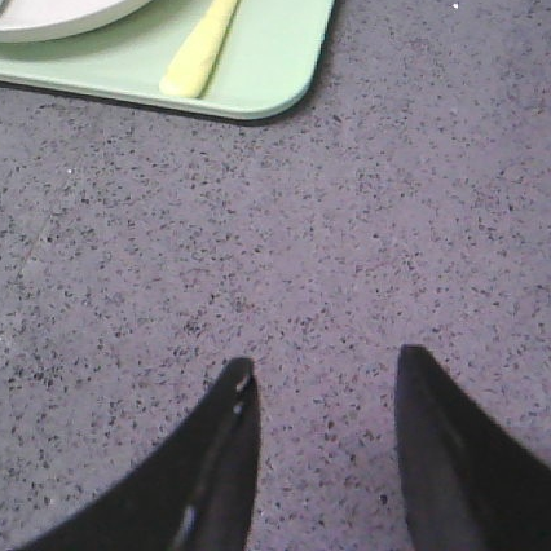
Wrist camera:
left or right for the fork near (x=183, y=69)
Left.
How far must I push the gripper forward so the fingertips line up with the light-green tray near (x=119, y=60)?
0.261m forward.
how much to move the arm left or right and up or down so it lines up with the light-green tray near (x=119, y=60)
The move is 0.115m left and 0.033m up.
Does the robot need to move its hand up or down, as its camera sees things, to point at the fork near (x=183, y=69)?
Shift up, then it points at the fork near (x=183, y=69).
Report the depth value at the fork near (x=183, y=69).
I'd say 0.343m.
